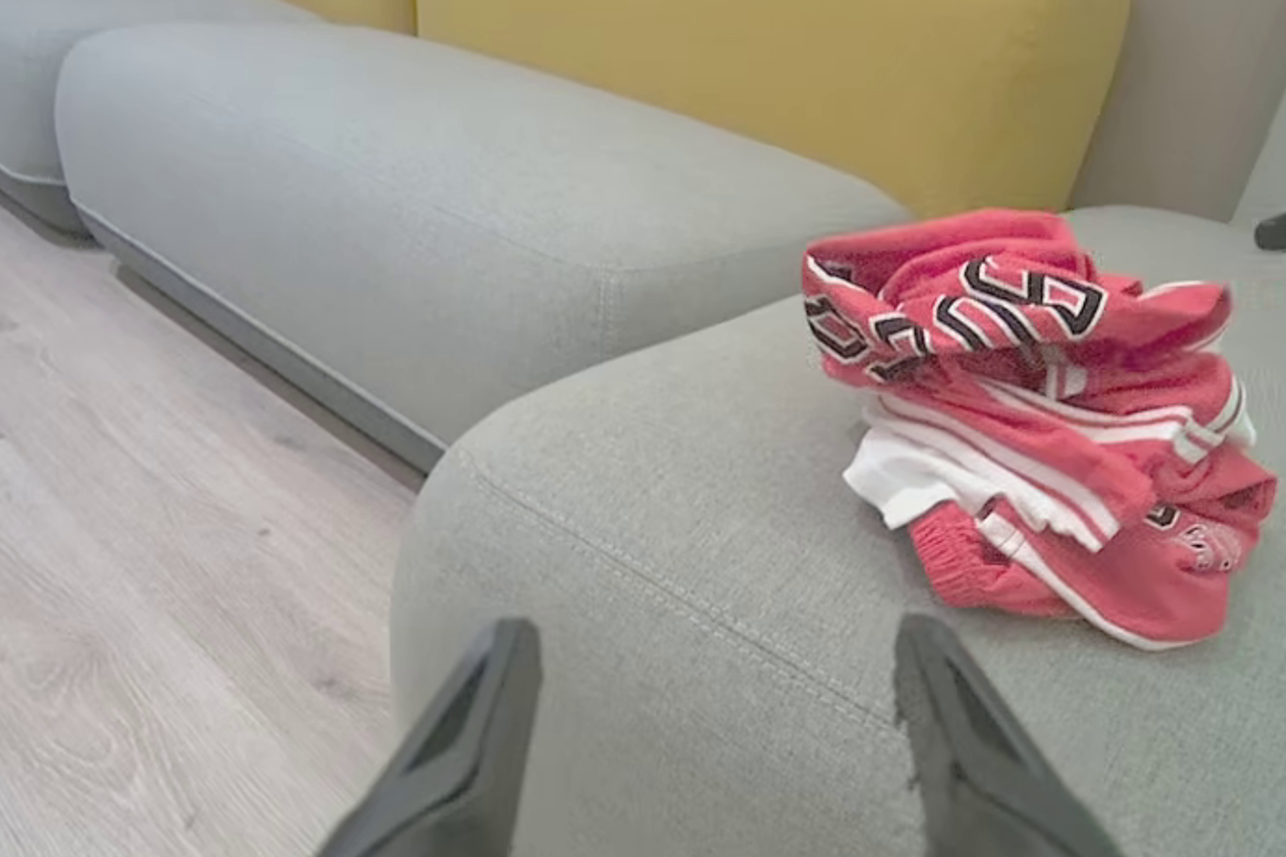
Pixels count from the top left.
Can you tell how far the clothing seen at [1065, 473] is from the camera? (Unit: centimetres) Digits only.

35.9

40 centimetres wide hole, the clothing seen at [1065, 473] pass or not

yep

